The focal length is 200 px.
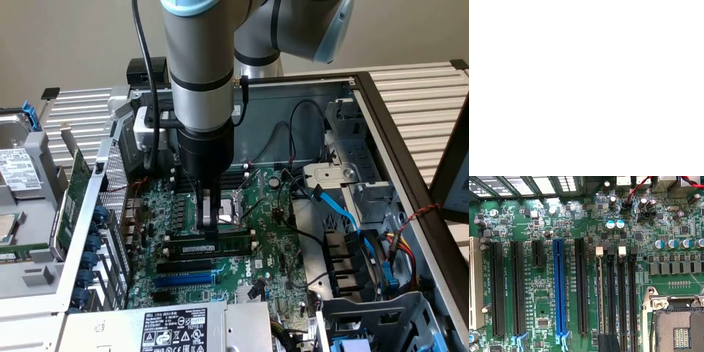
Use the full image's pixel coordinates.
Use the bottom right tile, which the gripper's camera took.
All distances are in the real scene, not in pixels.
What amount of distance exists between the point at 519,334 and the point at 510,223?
109mm

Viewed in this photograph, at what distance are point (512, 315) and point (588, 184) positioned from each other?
149 mm

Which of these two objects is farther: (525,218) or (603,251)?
(525,218)

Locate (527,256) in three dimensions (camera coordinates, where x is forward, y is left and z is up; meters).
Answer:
(0.197, 0.059, 0.008)

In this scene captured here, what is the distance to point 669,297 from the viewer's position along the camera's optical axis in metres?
0.186

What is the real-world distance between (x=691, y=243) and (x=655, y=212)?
48 mm

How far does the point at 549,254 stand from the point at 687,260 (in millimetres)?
136

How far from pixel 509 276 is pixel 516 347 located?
0.232 ft

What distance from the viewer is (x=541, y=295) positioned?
0.195 meters

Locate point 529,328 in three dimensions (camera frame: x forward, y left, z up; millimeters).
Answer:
(195, 56, -64)

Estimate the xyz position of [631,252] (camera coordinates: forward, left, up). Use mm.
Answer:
(174, -40, 10)

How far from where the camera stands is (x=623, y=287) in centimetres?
19.0

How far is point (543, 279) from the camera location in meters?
0.196

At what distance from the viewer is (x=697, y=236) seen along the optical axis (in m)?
0.191

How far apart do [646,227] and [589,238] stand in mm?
57

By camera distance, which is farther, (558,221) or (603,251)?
(558,221)

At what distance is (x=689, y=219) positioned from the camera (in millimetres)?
192

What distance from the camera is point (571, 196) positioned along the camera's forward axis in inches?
7.72

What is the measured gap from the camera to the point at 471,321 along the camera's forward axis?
182mm

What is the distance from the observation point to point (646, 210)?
19.3 cm
